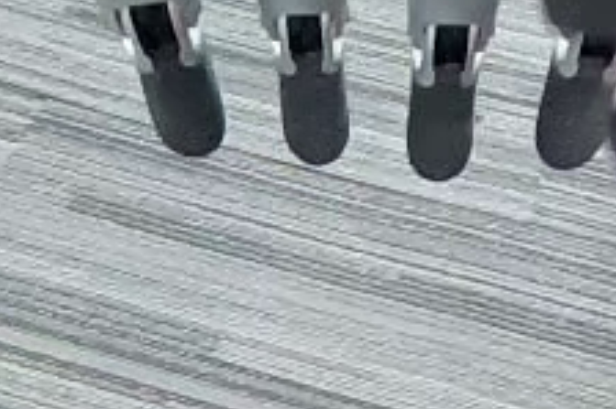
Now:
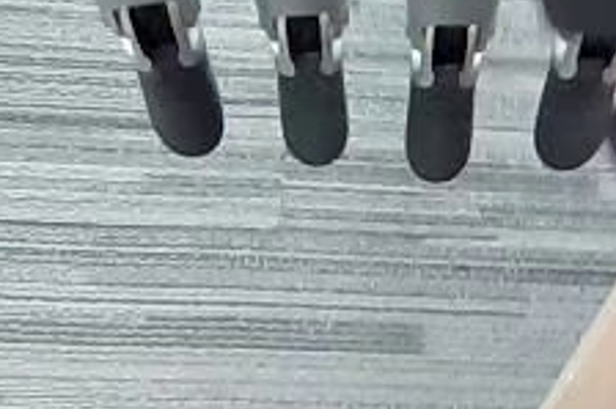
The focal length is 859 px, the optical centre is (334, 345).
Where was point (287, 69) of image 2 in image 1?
on the gripper
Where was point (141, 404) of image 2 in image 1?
[384, 352]
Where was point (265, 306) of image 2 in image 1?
[509, 293]
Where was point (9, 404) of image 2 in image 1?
[273, 324]
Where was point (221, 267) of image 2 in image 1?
[475, 249]
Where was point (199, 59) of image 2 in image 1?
on the gripper
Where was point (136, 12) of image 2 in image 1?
on the gripper
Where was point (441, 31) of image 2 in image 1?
on the gripper
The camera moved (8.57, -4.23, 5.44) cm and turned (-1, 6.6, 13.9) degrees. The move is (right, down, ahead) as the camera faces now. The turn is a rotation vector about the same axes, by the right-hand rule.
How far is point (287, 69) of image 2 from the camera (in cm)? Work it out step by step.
In image 1: it moves with the camera, so can't triangulate
Depth by eye ≈ 16.5 cm
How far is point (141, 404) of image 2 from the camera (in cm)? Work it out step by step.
In image 1: (384, 352)
Lens distortion: small
Without the rotation = (384, 352) rotated by (1, -6.6, -13.9) degrees = (284, 337)
Disparity in x = 284 - 141 = 143 px
Pixels from centre = 284 - 334 = -50 px
Depth = (focal length · move right - pixels from centre · move ahead) / disparity = (859 · 8.57 - (-50) · 5.44) / 143 = (7361.63 - (-272)) / 143 = 7633.63 / 143 = 53.4 cm
